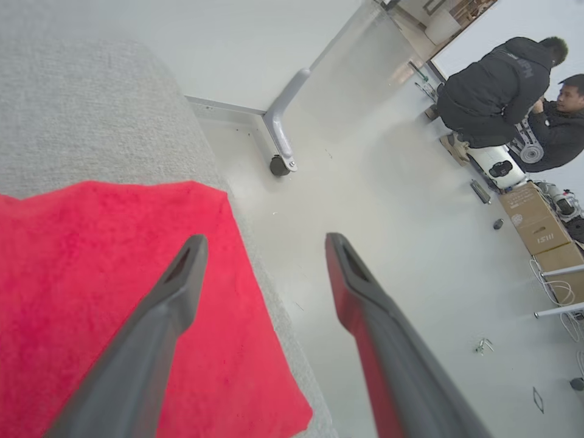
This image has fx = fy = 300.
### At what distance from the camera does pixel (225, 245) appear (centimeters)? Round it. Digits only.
19

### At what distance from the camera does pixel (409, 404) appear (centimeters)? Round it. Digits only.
6

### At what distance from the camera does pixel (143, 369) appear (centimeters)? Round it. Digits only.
6

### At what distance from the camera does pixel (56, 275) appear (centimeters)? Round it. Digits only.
11

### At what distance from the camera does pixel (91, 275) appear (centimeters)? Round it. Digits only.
12

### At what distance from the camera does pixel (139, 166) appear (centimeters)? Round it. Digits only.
19

